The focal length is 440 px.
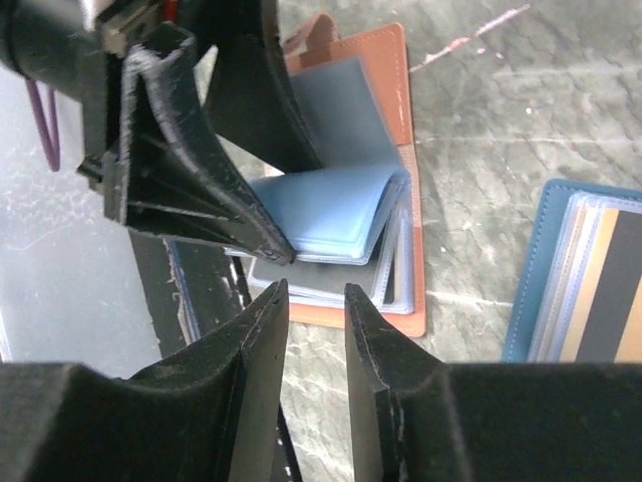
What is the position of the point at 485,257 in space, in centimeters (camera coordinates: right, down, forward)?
(7.9, 0.8, 20.9)

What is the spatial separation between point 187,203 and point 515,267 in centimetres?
15.2

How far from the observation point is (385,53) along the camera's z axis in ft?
0.741

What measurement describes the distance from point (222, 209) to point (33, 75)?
0.288 feet

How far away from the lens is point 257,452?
90 mm

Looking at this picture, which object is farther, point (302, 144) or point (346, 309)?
point (302, 144)

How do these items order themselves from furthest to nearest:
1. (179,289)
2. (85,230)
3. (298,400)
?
(85,230) > (179,289) > (298,400)

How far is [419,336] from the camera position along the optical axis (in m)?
0.233

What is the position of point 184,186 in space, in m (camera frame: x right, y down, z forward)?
(-0.059, -0.024, 0.190)

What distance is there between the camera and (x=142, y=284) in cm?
38.3

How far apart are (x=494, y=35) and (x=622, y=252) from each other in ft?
0.358

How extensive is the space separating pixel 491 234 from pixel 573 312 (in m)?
0.050

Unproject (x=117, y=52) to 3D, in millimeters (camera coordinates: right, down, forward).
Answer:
(-63, -59, 136)

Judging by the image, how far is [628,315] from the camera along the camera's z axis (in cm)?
16.3

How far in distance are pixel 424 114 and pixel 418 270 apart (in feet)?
0.263

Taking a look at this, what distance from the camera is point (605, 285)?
6.54 inches

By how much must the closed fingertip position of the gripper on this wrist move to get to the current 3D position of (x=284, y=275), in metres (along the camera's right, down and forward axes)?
(-0.020, 0.003, 0.115)

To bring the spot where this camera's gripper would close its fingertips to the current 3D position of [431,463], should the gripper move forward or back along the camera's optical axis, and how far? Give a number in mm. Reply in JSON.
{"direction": "back", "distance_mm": 114}

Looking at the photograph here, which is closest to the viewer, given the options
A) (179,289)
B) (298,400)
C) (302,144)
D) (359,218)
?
(359,218)

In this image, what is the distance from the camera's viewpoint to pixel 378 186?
8.13 inches

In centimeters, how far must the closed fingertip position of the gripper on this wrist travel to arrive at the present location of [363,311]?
4.0

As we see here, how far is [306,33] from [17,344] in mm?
586

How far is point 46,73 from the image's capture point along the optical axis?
16.6 cm

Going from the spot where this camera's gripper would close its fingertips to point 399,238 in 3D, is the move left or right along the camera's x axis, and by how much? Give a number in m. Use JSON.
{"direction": "right", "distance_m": 0.043}

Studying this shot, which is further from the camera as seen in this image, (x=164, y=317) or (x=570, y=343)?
(x=164, y=317)

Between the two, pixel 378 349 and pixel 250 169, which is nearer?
pixel 378 349

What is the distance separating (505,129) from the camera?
0.196 m
